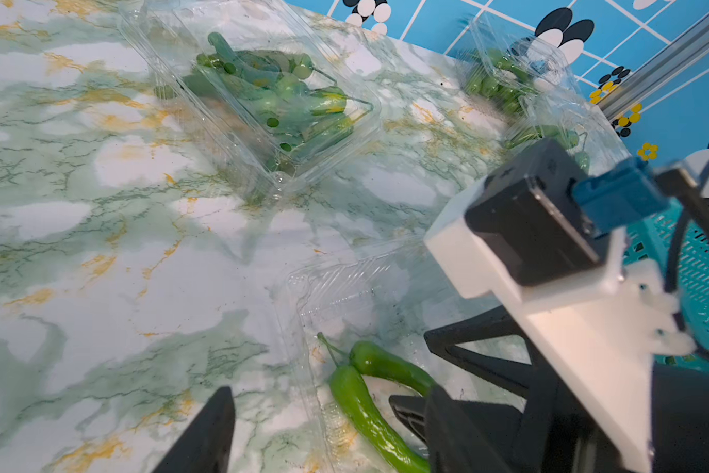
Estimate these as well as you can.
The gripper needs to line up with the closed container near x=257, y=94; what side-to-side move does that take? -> 4.8 cm left.
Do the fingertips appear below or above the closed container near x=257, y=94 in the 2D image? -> Below.
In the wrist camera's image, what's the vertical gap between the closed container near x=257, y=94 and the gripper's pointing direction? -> 4.3 cm up.
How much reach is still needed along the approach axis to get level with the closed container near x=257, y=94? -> 19.6 cm.
